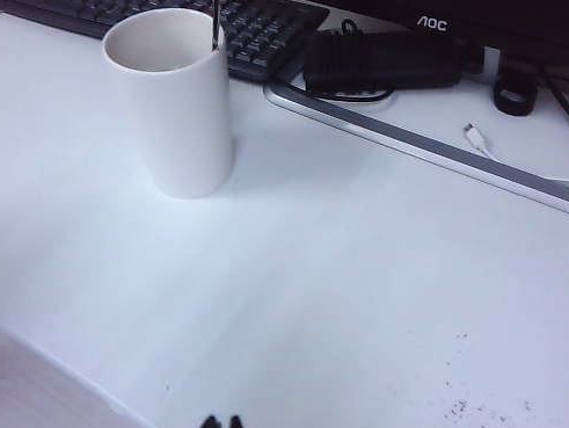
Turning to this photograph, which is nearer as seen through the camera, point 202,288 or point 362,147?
point 202,288

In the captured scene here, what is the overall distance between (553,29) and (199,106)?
0.26m

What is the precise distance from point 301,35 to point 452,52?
15.0 centimetres

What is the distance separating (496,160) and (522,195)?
4.0 cm

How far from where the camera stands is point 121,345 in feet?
1.12

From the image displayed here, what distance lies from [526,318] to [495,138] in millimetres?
182

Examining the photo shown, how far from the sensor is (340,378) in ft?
1.07

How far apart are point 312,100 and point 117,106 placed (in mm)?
189

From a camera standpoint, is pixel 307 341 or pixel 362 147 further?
pixel 362 147

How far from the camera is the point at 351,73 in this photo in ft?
1.63

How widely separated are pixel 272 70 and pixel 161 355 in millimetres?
291

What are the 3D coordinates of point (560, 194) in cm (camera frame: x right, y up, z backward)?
(21.2, 1.5, -41.3)

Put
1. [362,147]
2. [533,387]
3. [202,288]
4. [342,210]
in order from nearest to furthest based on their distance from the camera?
[533,387]
[202,288]
[342,210]
[362,147]

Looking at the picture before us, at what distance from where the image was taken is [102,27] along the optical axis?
0.57 meters

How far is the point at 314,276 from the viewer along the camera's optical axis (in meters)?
0.38

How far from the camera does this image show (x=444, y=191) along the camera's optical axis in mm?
429

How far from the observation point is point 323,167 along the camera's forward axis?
45.0cm

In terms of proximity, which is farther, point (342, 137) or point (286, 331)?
point (342, 137)

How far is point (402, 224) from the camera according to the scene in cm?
40.7

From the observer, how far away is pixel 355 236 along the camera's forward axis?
1.311ft

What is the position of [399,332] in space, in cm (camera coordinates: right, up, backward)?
(7.5, -7.7, -34.6)

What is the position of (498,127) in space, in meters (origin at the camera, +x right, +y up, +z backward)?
(0.192, 0.078, -0.480)

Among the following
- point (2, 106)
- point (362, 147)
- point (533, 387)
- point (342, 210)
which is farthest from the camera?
point (2, 106)
